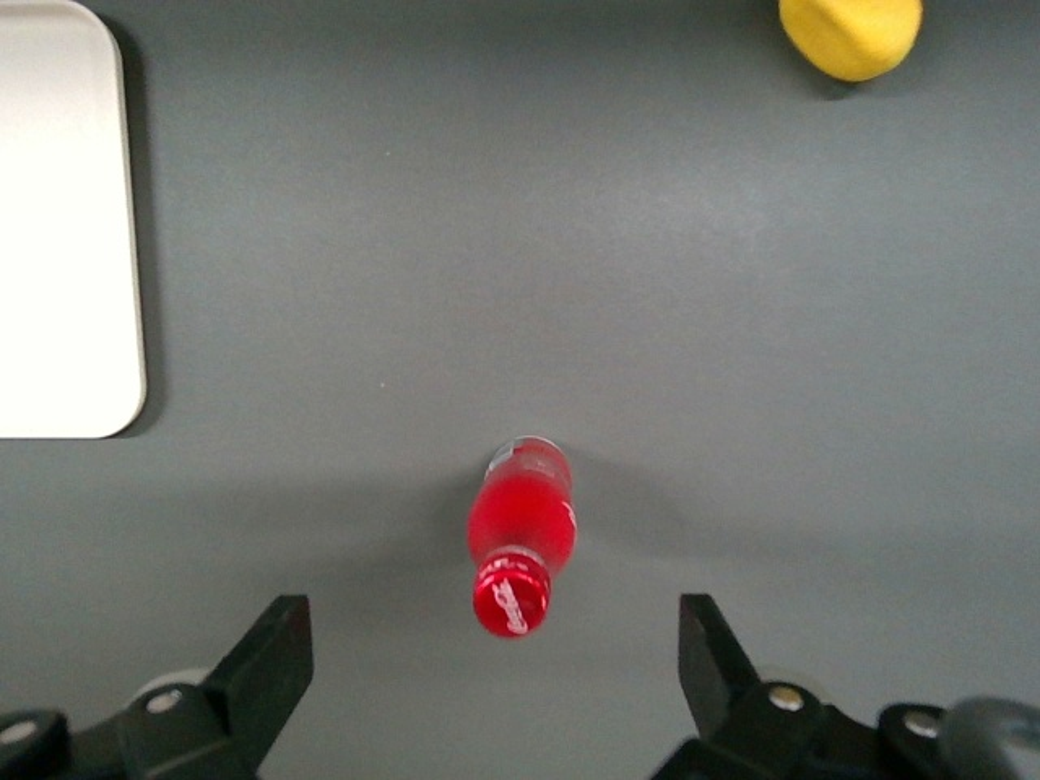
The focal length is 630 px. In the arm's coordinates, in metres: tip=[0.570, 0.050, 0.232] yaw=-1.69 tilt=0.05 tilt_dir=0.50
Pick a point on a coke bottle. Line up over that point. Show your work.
Coke bottle: pixel (520, 538)
Going straight down, the gripper lands at: (517, 472)
Gap right in the image ~ 0.003 m
Gap up in the image ~ -0.015 m
Image right, in the arm's axes = (cos(yaw), sin(yaw)) = (cos(-1.69), sin(-1.69)) = (-0.119, -0.993)
Image up, in the arm's axes = (-sin(yaw), cos(yaw)) = (0.993, -0.119)
Move = gap right * image right + gap up * image up = 0.003 * (-0.119, -0.993) + (-0.015) * (0.993, -0.119) = (-0.015, -0.001) m
Target = tip + move = (0.570, 0.050) + (-0.015, -0.001) = (0.555, 0.049) m
Distance to move = sqrt((-0.015)**2 + (-0.001)**2) = 0.015 m
Lined up before moving (within 0.02 m)? 0.015 < 0.02, so yes
